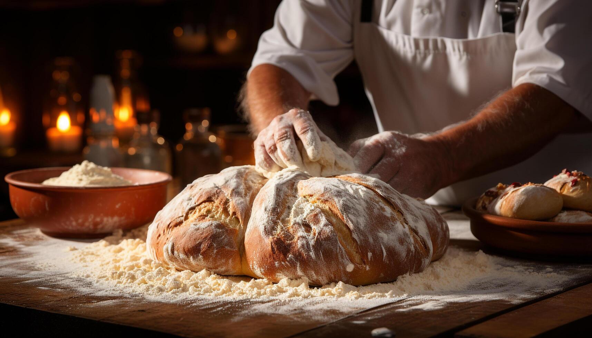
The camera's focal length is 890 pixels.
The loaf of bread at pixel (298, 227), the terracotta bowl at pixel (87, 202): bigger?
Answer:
The loaf of bread.
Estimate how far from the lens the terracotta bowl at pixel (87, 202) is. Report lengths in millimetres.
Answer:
1226 mm.
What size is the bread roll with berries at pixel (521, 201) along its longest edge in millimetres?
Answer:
107 mm.
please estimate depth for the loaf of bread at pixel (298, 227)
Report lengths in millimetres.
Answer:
1021 mm.
